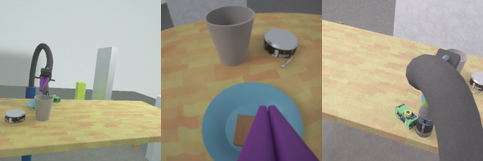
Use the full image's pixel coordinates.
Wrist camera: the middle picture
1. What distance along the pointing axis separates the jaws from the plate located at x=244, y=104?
9.0 centimetres
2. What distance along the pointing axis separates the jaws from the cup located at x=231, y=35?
10.6 centimetres
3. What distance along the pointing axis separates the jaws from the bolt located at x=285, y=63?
17.0 centimetres
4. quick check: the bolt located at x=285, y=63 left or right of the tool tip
right
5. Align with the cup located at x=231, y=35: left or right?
left
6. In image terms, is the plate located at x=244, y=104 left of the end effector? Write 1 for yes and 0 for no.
1
